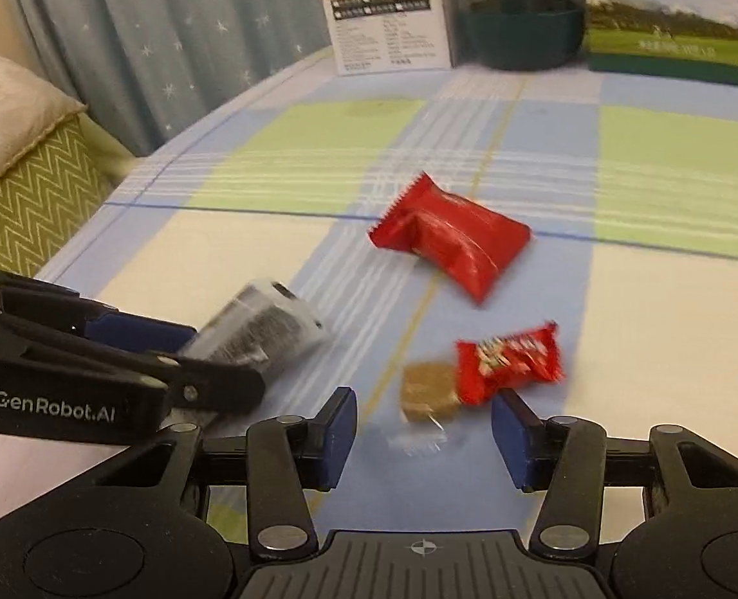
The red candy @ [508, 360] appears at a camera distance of 16 cm.
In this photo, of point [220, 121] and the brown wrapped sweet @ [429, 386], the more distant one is point [220, 121].
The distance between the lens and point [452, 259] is 21 cm.
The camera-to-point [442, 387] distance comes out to 17 cm.
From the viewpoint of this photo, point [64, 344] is 12 cm away.
